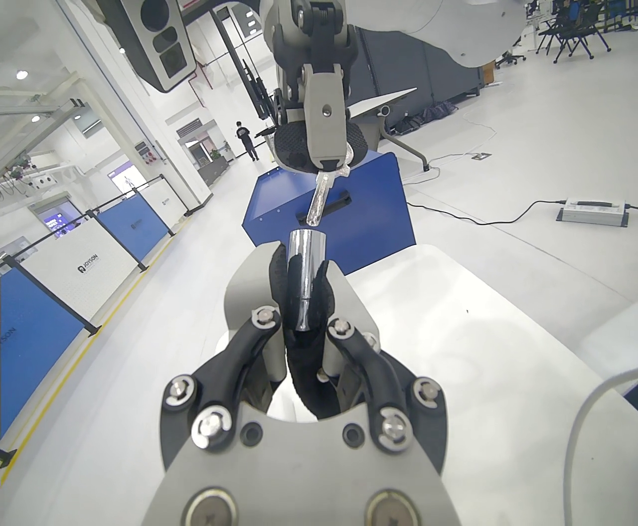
Input: Point (188, 18) to the lock at (306, 249), how far? Measure in cm.
Output: Going straight from point (188, 18) to the lock at (306, 249) covers 18.8 cm.
Input: In this picture, how far from the camera is the lock at (306, 249)? Measure in cm.
Output: The lock at (306, 249) lies at roughly 11.6 cm from the camera.
Input: Point (489, 380) farther than point (188, 18) by? Measure in cm.
Output: Compared with point (188, 18), point (489, 380) is farther from the lens by 15.5 cm.
Input: I'm trying to figure out if point (72, 323) or point (143, 252) is closer to the camera. Which?
Output: From the camera's viewpoint, the closer of point (72, 323) and point (143, 252) is point (72, 323).
Input: camera to point (157, 450) distance pls
Measure in cm.
Output: The range from the camera to point (157, 450) is 114.2 cm.
Input: how far is it point (143, 252) to point (222, 428)
Measure in cm.
Output: From point (143, 252) to point (222, 428) it is 491.5 cm.
Input: Relative to the camera, is point (227, 62) nearer than point (222, 428)? Return a boolean.
Output: False
